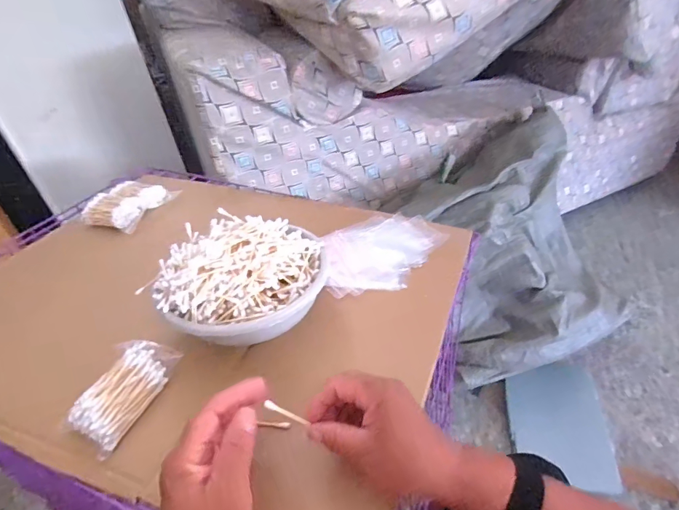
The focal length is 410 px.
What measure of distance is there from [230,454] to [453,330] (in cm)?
66.9

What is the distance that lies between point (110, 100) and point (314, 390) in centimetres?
90.3

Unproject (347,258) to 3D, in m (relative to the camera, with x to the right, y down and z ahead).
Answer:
(0.013, 0.005, 0.569)

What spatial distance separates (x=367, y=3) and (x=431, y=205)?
1.760 feet

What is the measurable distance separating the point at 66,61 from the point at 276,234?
0.824m

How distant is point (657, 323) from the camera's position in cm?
119.9

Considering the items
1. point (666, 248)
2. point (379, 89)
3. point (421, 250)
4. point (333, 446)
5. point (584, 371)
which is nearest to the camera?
point (333, 446)

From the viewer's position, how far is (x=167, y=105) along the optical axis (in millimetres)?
1090

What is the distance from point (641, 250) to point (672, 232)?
165 millimetres

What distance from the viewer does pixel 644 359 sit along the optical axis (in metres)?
1.090

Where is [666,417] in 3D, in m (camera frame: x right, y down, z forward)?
(0.827, 0.411, 0.943)

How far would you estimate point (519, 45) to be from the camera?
4.147 feet

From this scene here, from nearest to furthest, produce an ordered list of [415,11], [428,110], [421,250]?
1. [421,250]
2. [415,11]
3. [428,110]

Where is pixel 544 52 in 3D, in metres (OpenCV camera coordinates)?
(0.660, -0.651, 1.238)

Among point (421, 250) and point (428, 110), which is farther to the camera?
point (428, 110)

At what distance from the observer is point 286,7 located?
2.584ft

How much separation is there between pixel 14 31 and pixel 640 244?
1.929 meters

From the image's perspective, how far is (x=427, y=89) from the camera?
4.368 feet

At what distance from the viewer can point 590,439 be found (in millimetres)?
916

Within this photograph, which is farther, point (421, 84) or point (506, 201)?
point (421, 84)

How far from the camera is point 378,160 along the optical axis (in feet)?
3.415

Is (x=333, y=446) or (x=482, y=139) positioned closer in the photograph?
(x=333, y=446)

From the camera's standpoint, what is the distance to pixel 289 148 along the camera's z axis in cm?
91.6
